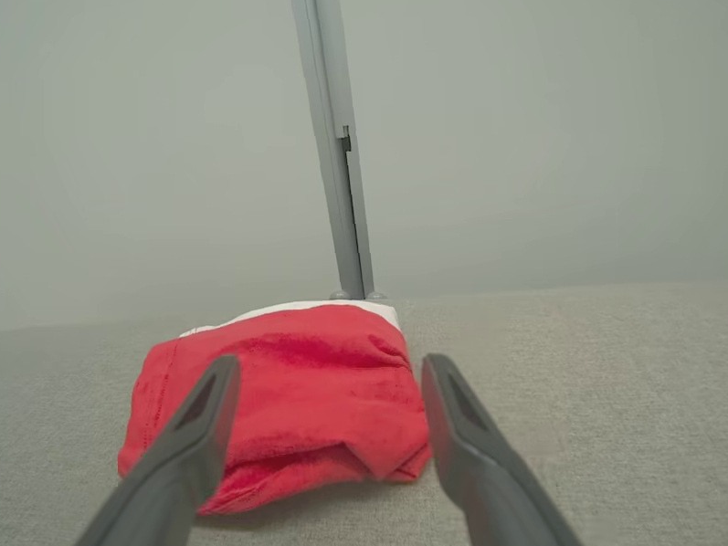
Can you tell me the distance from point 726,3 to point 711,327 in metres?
0.434

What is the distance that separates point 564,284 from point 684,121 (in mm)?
245

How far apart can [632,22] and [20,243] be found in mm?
1023

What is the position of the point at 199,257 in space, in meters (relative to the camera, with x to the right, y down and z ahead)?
(-0.292, -0.028, 0.785)

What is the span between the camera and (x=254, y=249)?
76.8 centimetres

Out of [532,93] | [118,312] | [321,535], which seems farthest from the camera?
[118,312]

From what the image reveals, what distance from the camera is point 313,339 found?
10.37 inches

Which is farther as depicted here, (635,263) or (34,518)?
(635,263)

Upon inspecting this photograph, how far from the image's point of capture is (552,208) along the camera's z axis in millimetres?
666

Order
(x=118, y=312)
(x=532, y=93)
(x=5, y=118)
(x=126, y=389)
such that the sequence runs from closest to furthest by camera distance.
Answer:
(x=126, y=389)
(x=532, y=93)
(x=5, y=118)
(x=118, y=312)

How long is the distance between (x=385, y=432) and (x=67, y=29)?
0.777 meters

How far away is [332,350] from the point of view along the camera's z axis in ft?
0.853

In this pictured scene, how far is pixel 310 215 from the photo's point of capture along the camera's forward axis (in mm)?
734

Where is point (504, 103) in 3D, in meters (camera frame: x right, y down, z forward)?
(0.179, -0.216, 0.626)

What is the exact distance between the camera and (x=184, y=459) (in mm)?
70

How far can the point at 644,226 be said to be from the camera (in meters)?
0.660

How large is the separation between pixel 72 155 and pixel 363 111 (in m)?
0.494

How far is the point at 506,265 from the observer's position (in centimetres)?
70.8

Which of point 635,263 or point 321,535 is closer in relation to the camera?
point 321,535

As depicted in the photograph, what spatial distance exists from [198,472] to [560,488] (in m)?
0.194

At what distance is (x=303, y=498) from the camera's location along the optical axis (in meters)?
0.214

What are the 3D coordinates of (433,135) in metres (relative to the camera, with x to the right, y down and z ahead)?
(0.093, -0.185, 0.652)
